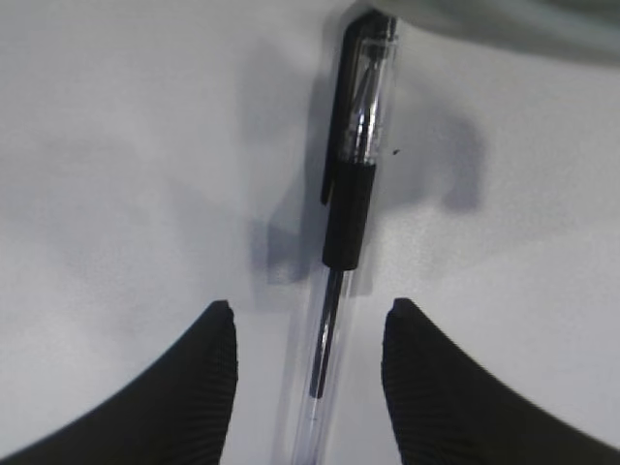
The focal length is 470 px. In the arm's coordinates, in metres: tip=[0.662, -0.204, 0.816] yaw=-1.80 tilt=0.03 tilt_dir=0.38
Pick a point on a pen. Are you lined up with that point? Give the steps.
Pen: at (348, 223)
Going straight down, the gripper lands at: (306, 271)
Offset right in the picture ≈ 0.011 m
Offset up in the picture ≈ 0.017 m
Picture right, in the arm's axes = (cos(yaw), sin(yaw)) = (cos(-1.80), sin(-1.80)) = (-0.227, -0.974)
Picture up, in the arm's axes = (-sin(yaw), cos(yaw)) = (0.974, -0.227)
Move = offset right · picture right + offset up · picture up = 0.011 · (-0.227, -0.974) + 0.017 · (0.974, -0.227) = (0.014, -0.015) m
New position = tip + move = (0.662, -0.204) + (0.014, -0.015) = (0.676, -0.219) m
Distance to move = √(0.014² + (-0.015)²) = 0.021 m
Lined up (within 0.02 m)? 0.021 ≥ 0.02, so no
